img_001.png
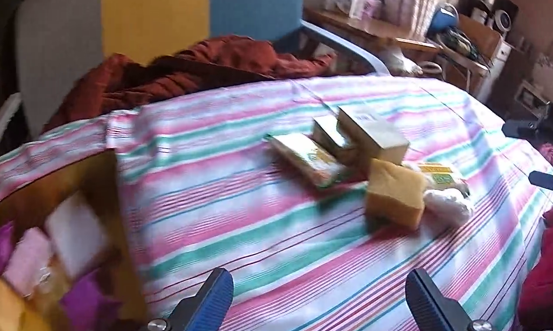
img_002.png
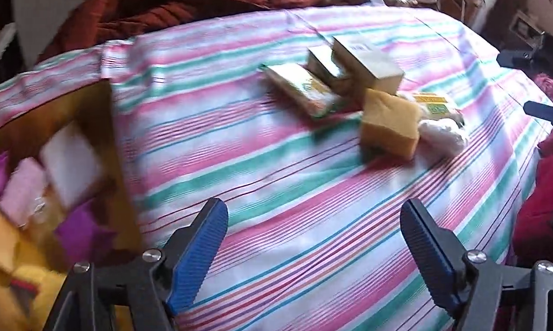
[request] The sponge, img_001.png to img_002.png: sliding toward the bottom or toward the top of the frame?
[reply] Toward the top
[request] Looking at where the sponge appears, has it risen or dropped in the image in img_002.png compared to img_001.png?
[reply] Risen
